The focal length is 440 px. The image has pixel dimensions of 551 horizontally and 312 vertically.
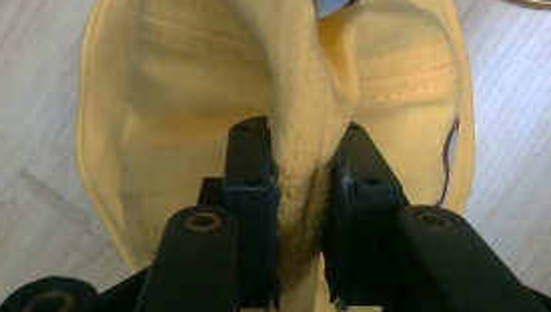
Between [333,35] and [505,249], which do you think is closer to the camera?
[333,35]

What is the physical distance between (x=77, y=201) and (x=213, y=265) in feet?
0.77

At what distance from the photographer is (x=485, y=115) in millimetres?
257

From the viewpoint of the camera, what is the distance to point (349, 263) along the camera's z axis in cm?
8.4

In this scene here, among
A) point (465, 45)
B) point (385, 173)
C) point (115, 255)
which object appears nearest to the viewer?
point (385, 173)

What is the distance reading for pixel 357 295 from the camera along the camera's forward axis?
0.09 meters

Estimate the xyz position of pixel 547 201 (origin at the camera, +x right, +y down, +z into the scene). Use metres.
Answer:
(0.157, 0.026, 0.260)

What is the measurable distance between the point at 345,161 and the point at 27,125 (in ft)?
0.80

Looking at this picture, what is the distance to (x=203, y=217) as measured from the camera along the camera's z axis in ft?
0.25

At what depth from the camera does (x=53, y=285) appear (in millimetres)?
62

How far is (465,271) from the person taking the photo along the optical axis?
0.210 feet

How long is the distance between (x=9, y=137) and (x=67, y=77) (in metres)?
0.05

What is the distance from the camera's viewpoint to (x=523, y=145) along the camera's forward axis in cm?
25.8

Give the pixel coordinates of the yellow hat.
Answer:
(229, 71)

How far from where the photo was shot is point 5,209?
26.9 cm

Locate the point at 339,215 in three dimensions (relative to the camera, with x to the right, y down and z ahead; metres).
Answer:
(0.012, 0.011, 0.086)

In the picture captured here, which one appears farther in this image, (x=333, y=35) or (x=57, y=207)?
(x=57, y=207)

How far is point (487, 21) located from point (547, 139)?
0.08m
